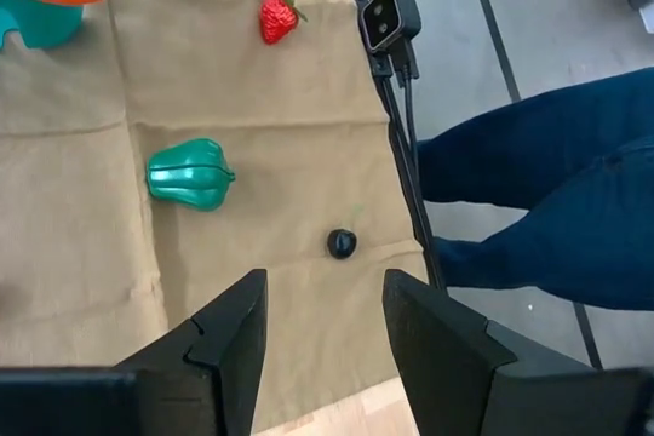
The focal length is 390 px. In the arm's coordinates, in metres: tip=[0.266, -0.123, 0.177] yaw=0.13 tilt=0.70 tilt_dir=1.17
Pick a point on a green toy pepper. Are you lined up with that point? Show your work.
Green toy pepper: at (190, 176)
Spot straight below the gripper: (209, 306)
Gap right in the image ≈ -0.022 m
Gap up in the image ≈ 0.084 m
Image right, in the arm's axes = (cos(yaw), sin(yaw)) = (cos(0.13), sin(0.13)) = (0.992, 0.130)
Image up, in the arm's axes = (-sin(yaw), cos(yaw)) = (-0.130, 0.992)
Move = gap right × image right + gap up × image up = -0.022 × (0.992, 0.130) + 0.084 × (-0.130, 0.992) = (-0.033, 0.080) m
Target = tip + move = (0.266, -0.123) + (-0.033, 0.080) = (0.233, -0.043) m
Distance to move = √((-0.033)² + 0.080²) = 0.087 m
Lined up (within 0.02 m)? 0.087 ≥ 0.02, so no
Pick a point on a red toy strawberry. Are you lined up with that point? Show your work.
Red toy strawberry: at (276, 18)
Spot straight below the gripper: (209, 306)
Gap right in the image ≈ 0.039 m
Gap up in the image ≈ 0.235 m
Image right, in the arm's axes = (cos(yaw), sin(yaw)) = (cos(0.13), sin(0.13)) = (0.992, 0.130)
Image up, in the arm's axes = (-sin(yaw), cos(yaw)) = (-0.130, 0.992)
Move = gap right × image right + gap up × image up = 0.039 × (0.992, 0.130) + 0.235 × (-0.130, 0.992) = (0.008, 0.238) m
Target = tip + move = (0.266, -0.123) + (0.008, 0.238) = (0.274, 0.115) m
Distance to move = √(0.008² + 0.238²) = 0.238 m
Lined up (within 0.02 m)? 0.238 ≥ 0.02, so no
